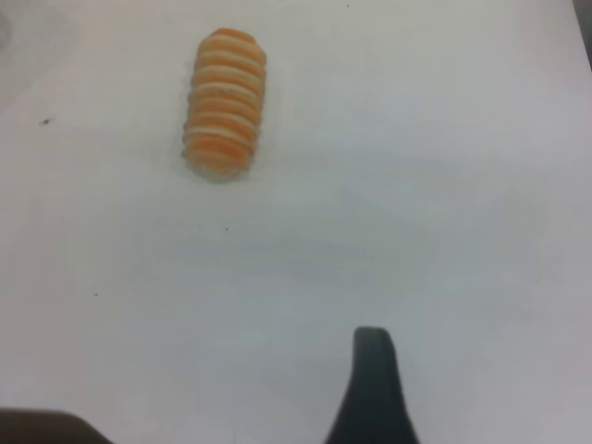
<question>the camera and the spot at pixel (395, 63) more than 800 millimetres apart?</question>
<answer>no</answer>
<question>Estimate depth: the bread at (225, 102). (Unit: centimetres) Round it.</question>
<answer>46 centimetres</answer>
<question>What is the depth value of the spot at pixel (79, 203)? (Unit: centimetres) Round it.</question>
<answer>46 centimetres</answer>
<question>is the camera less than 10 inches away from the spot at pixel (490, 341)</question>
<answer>no</answer>
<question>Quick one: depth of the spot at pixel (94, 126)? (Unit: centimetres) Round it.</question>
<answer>50 centimetres</answer>
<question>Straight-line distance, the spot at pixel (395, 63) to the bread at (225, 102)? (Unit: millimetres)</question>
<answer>185 millimetres</answer>
